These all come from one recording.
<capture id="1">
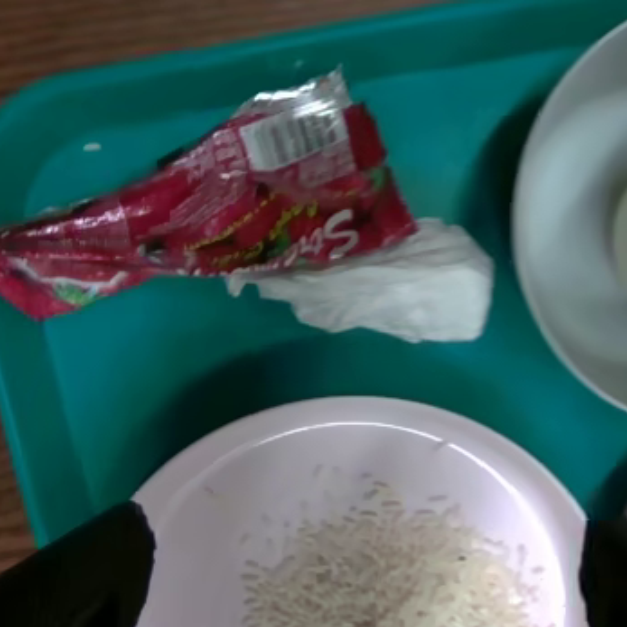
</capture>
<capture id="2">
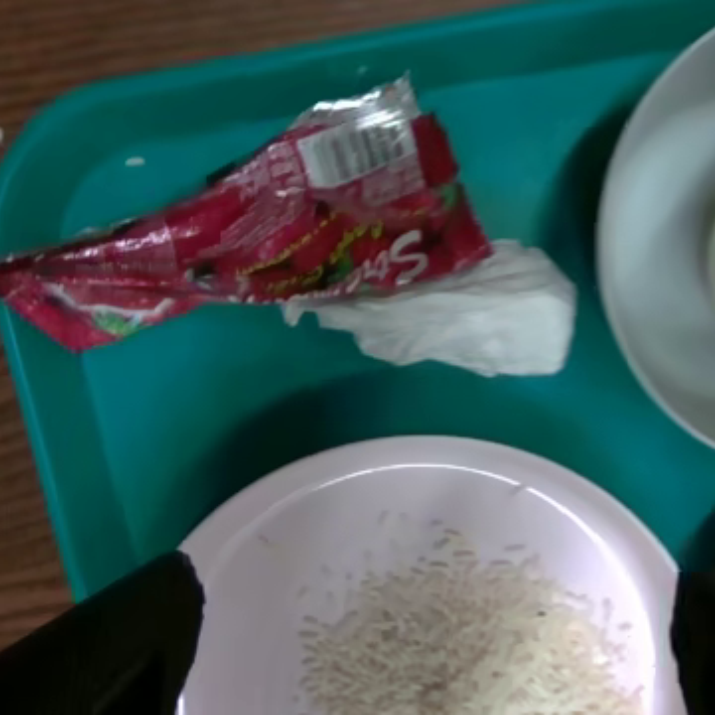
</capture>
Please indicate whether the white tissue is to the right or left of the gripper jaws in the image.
right
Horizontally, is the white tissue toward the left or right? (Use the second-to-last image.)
right
